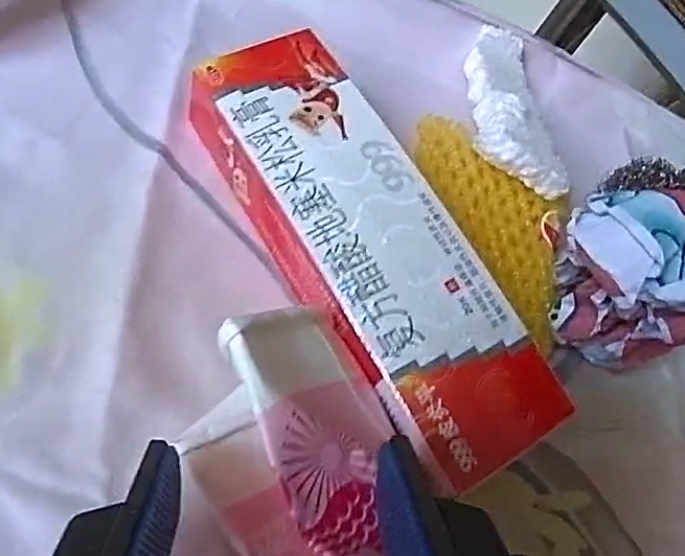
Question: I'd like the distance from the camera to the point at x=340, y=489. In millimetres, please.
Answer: Approximately 122 mm.

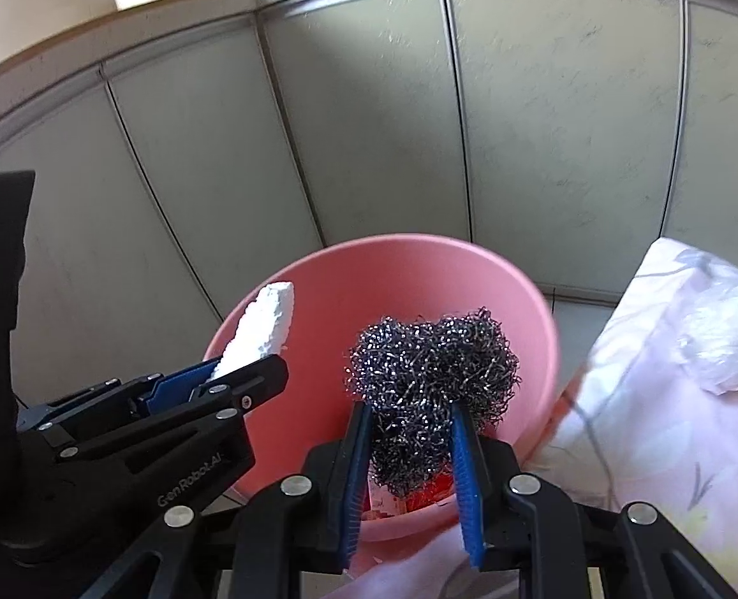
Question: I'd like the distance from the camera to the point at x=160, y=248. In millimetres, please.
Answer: Approximately 554 mm.

